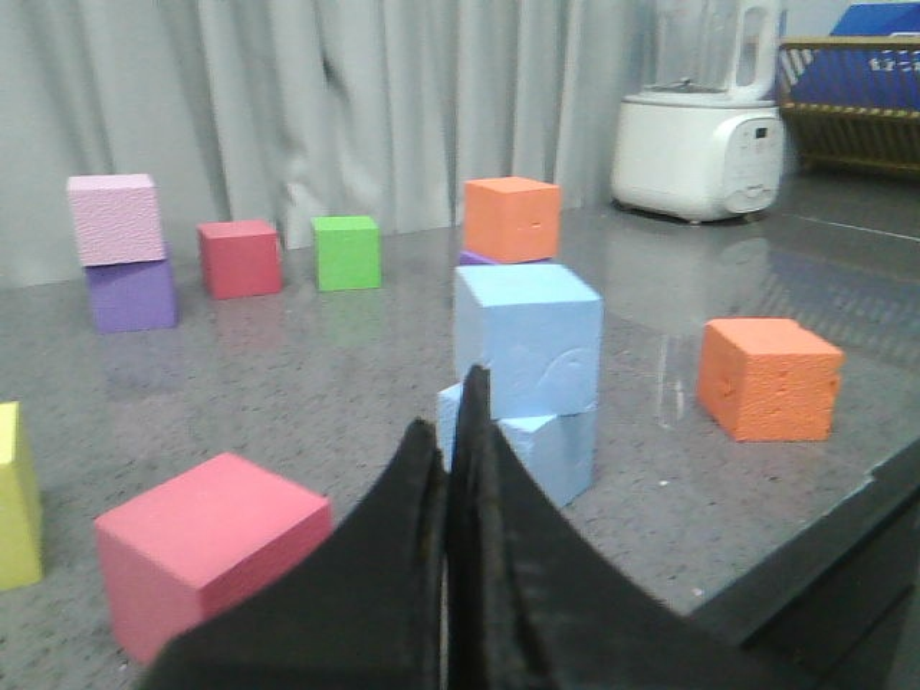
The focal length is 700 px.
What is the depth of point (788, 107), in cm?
141.0
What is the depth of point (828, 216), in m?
1.09
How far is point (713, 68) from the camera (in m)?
1.06
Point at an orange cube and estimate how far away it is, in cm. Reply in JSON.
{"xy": [768, 384], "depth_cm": 43.0}
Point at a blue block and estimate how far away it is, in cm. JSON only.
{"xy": [528, 319], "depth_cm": 32.0}
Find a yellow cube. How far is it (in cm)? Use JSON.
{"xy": [20, 509], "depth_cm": 29.8}
